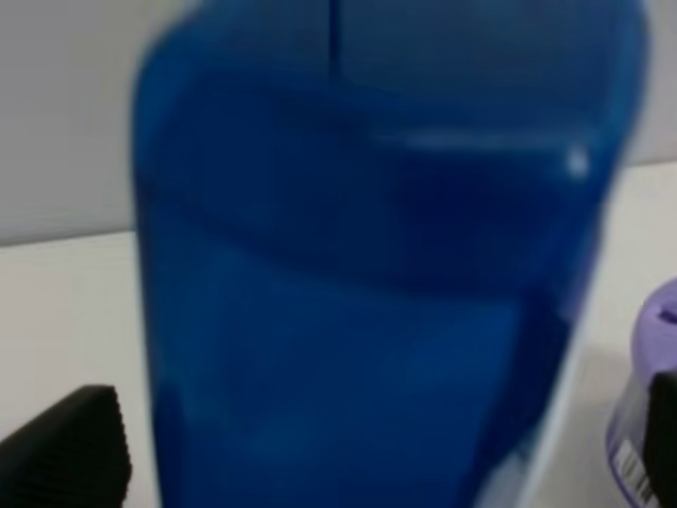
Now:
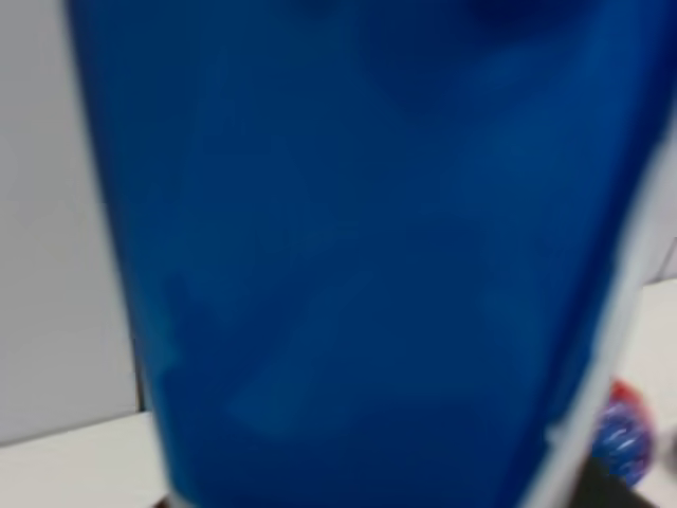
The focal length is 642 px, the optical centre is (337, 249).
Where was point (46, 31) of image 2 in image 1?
out of view
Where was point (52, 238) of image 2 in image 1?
out of view
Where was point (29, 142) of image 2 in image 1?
out of view
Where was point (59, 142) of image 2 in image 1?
out of view
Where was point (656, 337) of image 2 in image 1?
out of view
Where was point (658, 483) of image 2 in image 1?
out of view
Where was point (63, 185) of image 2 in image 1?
out of view
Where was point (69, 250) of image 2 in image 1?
out of view
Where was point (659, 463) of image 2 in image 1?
out of view
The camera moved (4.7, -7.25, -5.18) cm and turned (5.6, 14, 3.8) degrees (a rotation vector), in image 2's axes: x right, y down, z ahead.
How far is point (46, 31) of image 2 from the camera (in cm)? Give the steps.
Same point in image 1: out of view, so can't triangulate
Depth: about 24.1 cm
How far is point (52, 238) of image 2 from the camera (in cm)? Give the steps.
Same point in image 1: out of view, so can't triangulate
Depth: about 28.6 cm
